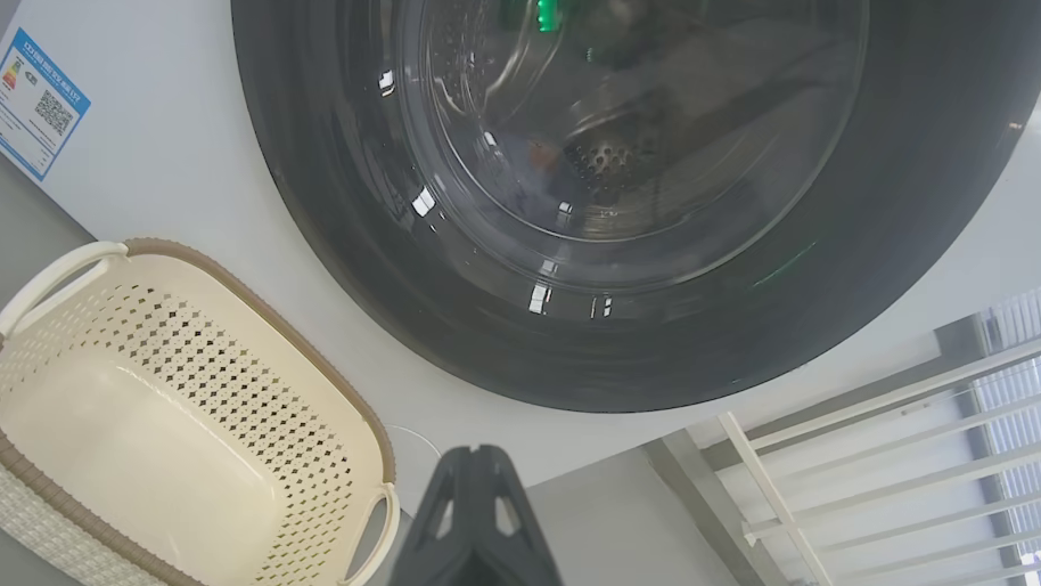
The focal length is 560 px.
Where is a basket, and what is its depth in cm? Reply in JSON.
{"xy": [173, 454], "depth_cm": 49.6}
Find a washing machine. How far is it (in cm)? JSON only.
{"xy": [619, 197], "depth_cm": 42.3}
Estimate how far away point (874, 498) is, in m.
1.482
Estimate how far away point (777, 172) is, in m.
0.375
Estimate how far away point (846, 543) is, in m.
1.630
